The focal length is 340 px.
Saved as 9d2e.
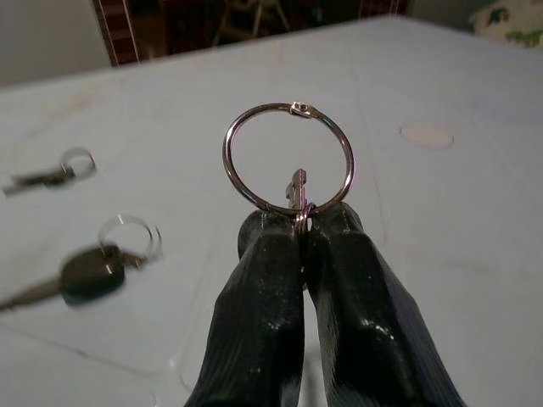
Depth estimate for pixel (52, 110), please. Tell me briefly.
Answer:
Somewhere near 35.9 centimeters.
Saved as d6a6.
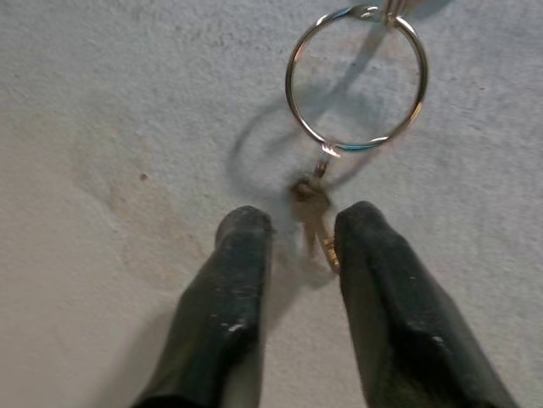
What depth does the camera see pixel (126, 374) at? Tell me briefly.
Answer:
Roughly 19.6 centimeters.
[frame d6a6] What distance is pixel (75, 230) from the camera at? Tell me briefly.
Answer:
It's 18.1 centimeters away.
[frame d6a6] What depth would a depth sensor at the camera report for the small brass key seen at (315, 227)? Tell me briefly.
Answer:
Depth: 12.3 centimeters.
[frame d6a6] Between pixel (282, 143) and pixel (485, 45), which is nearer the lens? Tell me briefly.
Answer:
That would be pixel (485, 45).
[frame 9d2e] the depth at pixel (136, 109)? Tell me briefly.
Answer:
Pixel (136, 109) sits about 35.5 centimeters away.
